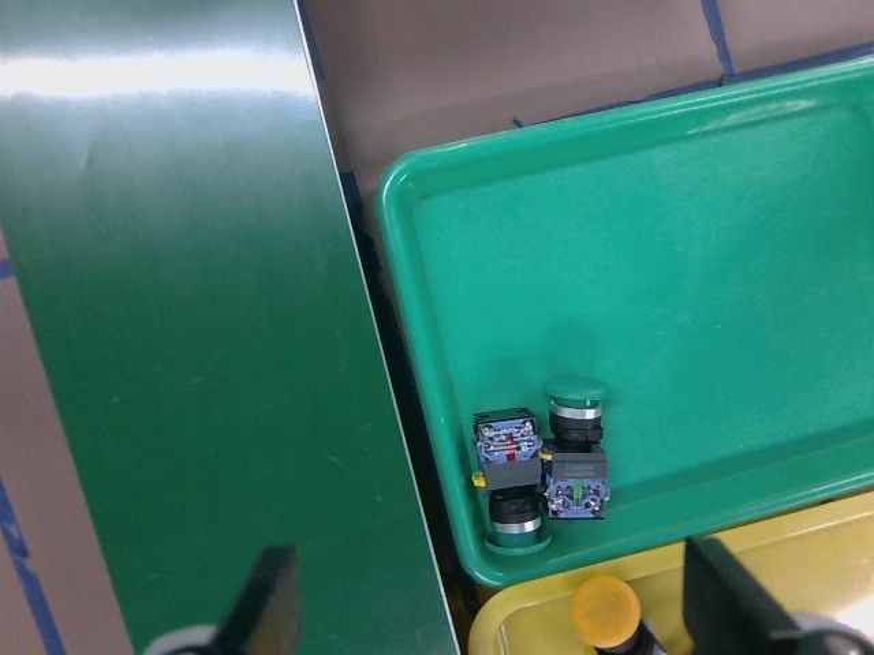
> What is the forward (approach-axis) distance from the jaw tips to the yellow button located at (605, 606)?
17 centimeters
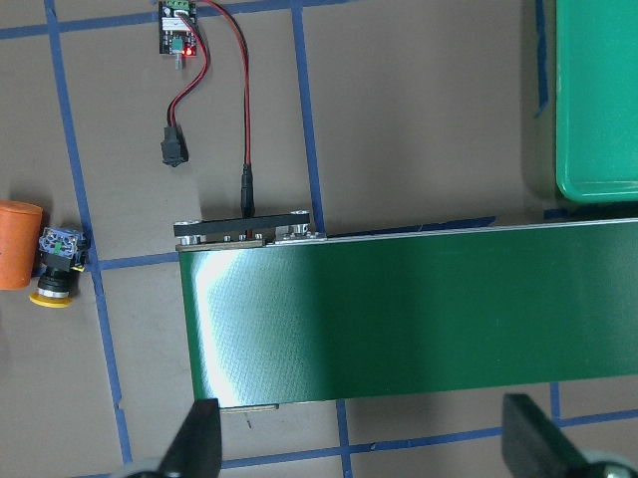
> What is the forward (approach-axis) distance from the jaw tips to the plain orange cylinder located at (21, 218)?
29 centimeters
